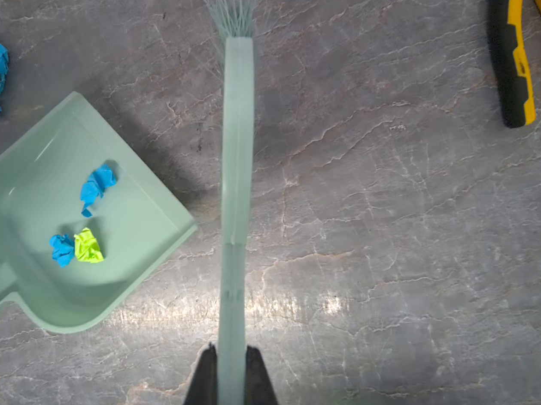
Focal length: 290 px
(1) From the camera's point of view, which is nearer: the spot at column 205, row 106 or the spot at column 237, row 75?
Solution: The spot at column 237, row 75
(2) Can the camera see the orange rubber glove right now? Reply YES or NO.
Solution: NO
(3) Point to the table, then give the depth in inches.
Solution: column 301, row 305, 10 inches
